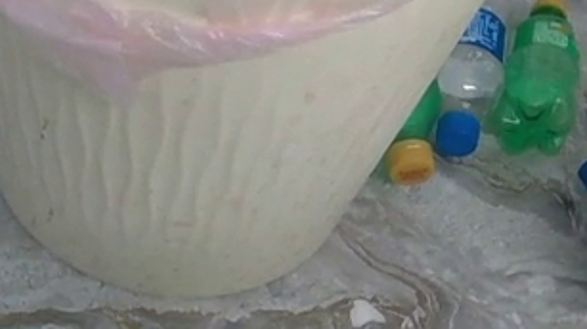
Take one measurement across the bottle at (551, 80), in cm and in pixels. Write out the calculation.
Real size ~ 5.4 cm
Endpoints: (507, 66), (576, 89)
Size in the image = sqrt((576 - 507)**2 + (89 - 66)**2) = 73 px
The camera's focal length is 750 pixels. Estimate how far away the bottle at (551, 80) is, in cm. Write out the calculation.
Depth = focal length * real size / size in the image = 750 * 5.4 / 73 = 55.5 cm
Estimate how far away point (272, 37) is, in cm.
23.9
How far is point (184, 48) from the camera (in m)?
0.240
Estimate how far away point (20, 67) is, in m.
0.282
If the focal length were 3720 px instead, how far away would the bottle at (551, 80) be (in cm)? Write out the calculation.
Depth = focal length * real size / size in the image = 3720 * 5.4 / 73 = 275.2 cm
